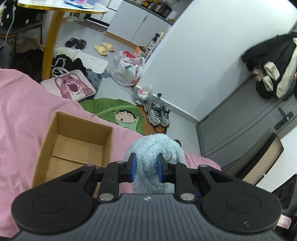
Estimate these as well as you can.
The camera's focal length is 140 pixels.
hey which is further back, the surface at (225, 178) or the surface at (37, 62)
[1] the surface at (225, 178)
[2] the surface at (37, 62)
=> [2]
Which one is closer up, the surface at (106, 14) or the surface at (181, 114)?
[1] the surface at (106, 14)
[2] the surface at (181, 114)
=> [2]
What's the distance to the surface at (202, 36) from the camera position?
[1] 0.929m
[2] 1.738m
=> [1]
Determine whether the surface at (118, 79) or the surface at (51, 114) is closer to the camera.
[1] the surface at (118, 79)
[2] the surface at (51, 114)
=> [2]
